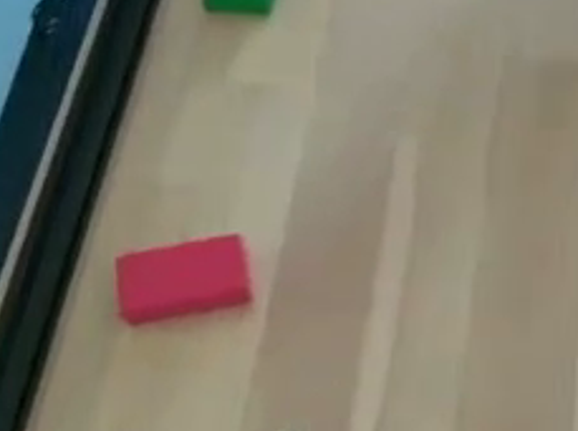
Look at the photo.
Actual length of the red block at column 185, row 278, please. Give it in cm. 6.1 centimetres
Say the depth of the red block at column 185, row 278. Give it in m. 0.379 metres
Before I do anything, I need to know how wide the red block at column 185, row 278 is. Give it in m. 0.033 metres
